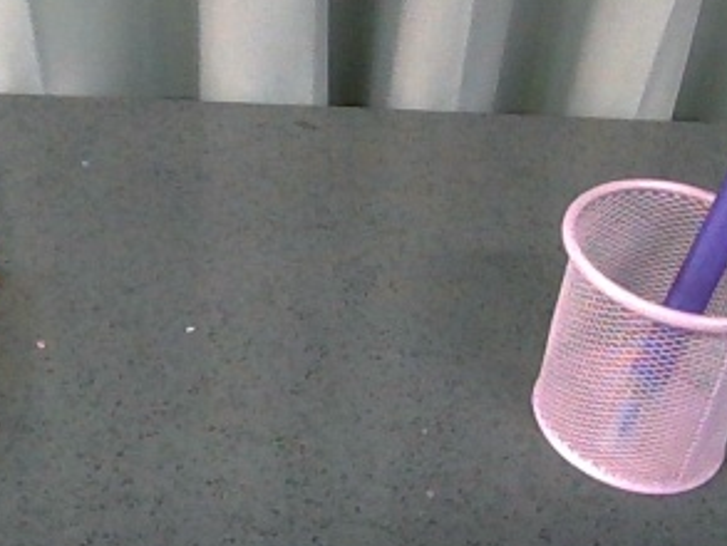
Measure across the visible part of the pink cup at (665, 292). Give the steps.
Real size ≈ 12.3 cm
Edge pixels: (580, 467), (714, 195)
Apparent size = √((714 - 580)² + (467 - 195)²) = 303 px
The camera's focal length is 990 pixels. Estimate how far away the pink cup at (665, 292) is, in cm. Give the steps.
Distance = focal length · real size / apparent size = 990 · 12.3 / 303 = 40.2 cm
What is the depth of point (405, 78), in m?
0.667
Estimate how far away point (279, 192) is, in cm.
57.7
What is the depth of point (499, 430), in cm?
42.2
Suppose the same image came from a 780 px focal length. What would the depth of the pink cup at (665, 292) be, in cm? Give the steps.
Distance = focal length · real size / apparent size = 780 · 12.3 / 303 = 31.7 cm
